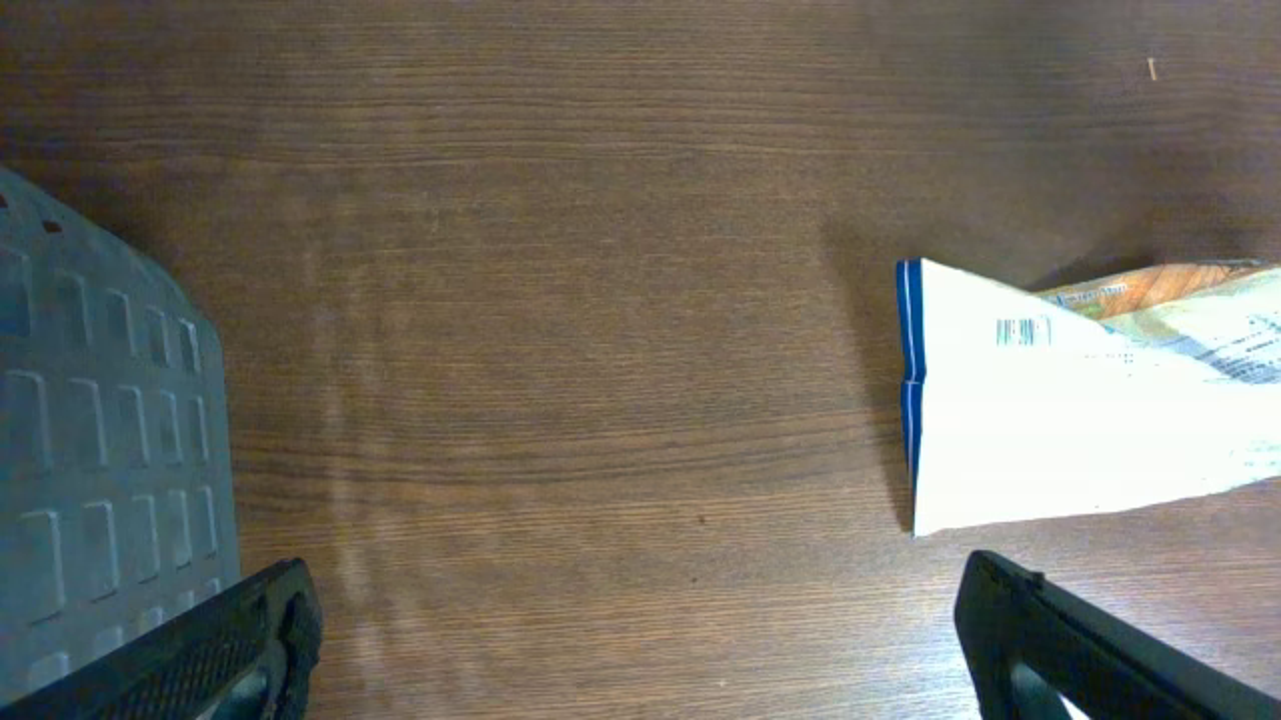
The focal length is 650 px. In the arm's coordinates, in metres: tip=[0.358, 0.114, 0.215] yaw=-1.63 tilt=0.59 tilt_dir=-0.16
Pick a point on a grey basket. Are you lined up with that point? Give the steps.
Grey basket: pixel (117, 511)
Going straight down, the gripper lands at: (610, 491)
Error right in the image ≈ -0.165 m
Error up in the image ≈ -0.002 m
Image right, in the arm's axes = (cos(yaw), sin(yaw)) = (cos(-1.63), sin(-1.63)) = (-0.059, -0.998)
Image up, in the arm's axes = (-sin(yaw), cos(yaw)) = (0.998, -0.059)
Move = error right * image right + error up * image up = -0.165 * (-0.059, -0.998) + (-0.002) * (0.998, -0.059) = (0.008, 0.165) m
Target = tip + move = (0.358, 0.114) + (0.008, 0.165) = (0.366, 0.279) m
Length of the move = sqrt(0.008^2 + 0.165^2) = 0.165 m
Lined up (within 0.02 m)? 0.165 >= 0.02, so no
